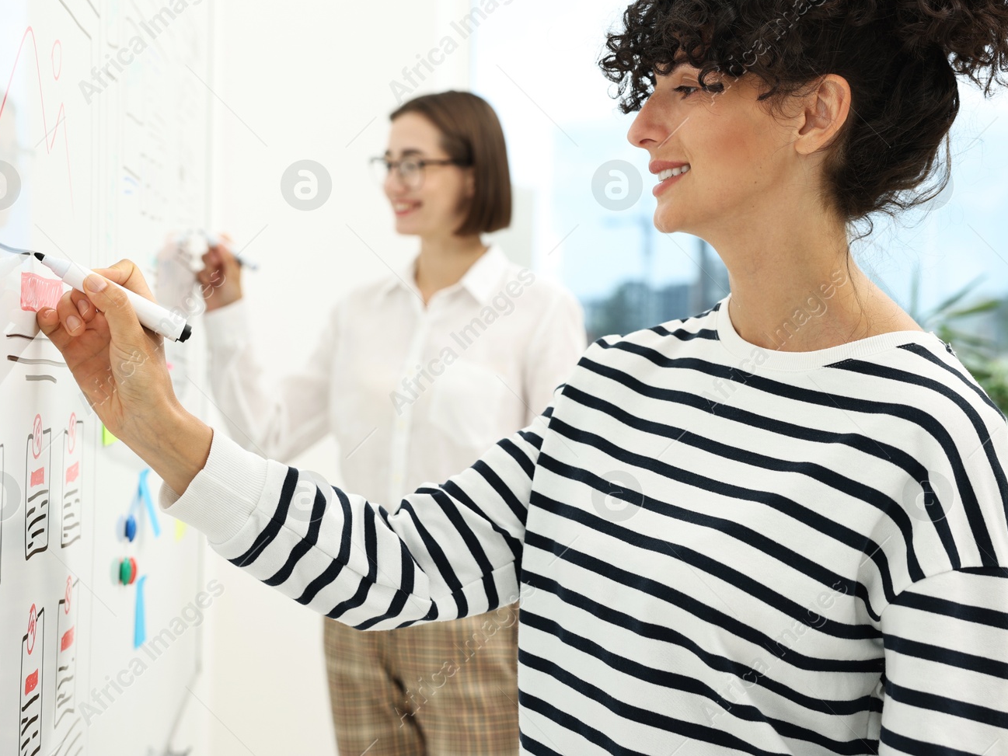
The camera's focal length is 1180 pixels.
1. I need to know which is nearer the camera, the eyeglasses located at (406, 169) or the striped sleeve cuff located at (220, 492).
the striped sleeve cuff
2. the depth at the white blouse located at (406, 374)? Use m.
1.541 meters
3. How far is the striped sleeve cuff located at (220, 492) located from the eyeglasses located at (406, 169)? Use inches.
32.7 inches
